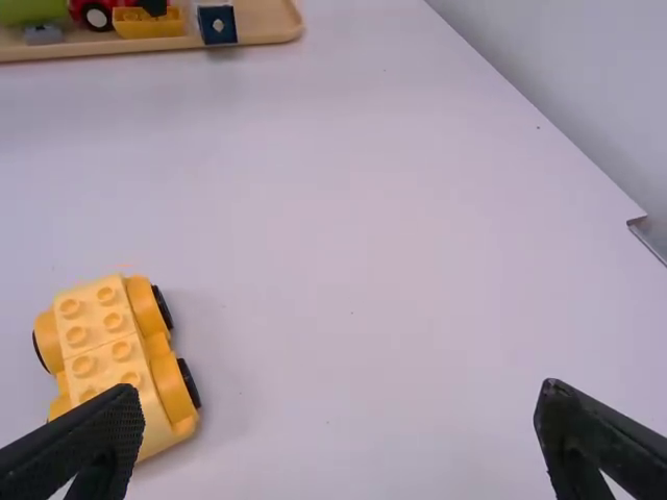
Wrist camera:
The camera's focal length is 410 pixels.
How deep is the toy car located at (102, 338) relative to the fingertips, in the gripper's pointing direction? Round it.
8 cm.
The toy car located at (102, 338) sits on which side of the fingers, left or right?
Left.
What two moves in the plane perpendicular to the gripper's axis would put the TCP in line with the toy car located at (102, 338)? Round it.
Left 11 cm / down 4 cm.
